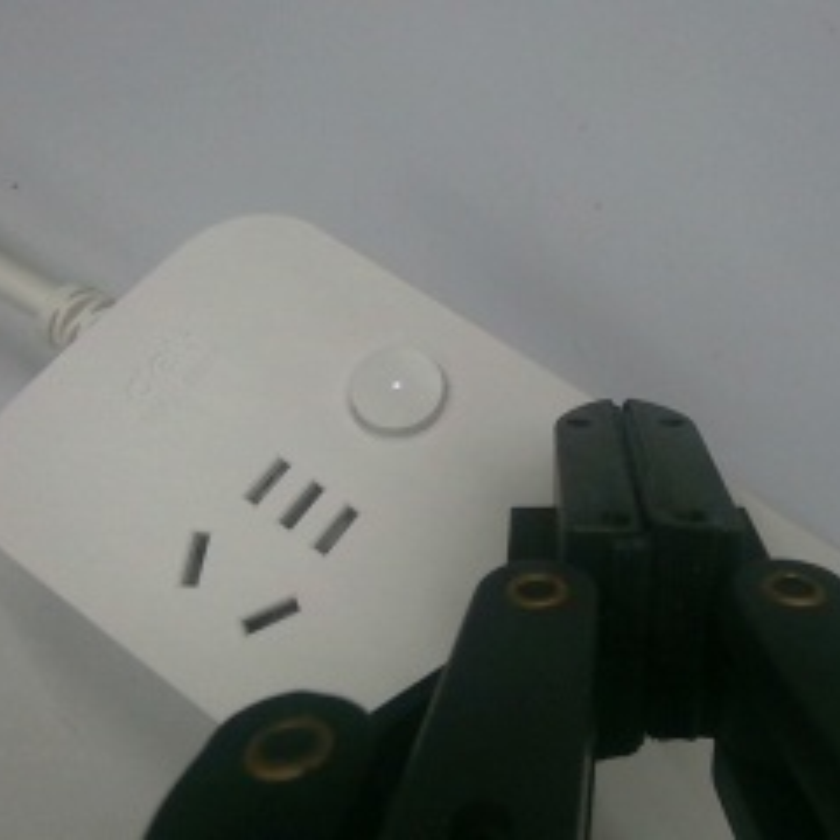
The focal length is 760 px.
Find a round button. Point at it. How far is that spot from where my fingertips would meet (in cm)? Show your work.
Where the fingertips would meet: pixel (594, 464), depth ≈ 11.2 cm
Round button: pixel (397, 390), depth ≈ 11.4 cm
Ahead = object depth - fingertip depth = 11.4 - 11.2 = 0.2 cm
Right of the fingertips ≈ -2.9 cm
Down from the fingertips ≈ -1.1 cm
Straight-line distance = √(ahead² + right² + down²) = √(0.2² + (-2.9)² + (-1.1)²) = 3.1 cm
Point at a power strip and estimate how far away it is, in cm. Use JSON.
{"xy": [232, 505], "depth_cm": 10.7}
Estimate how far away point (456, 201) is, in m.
0.17
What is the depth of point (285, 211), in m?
0.17
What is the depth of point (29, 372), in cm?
14.7
